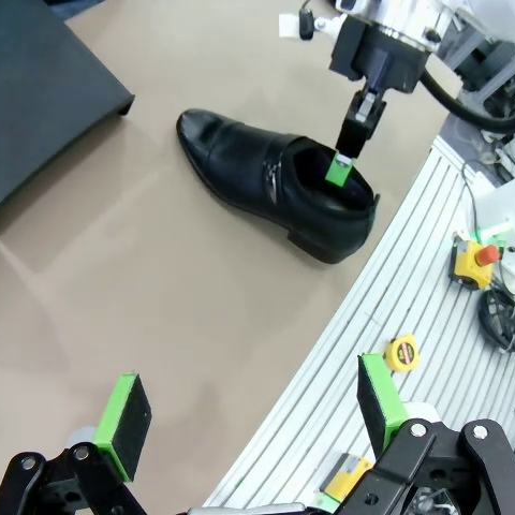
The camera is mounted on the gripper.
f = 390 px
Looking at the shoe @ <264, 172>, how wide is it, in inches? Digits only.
4.0

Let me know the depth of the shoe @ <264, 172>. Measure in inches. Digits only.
16.2

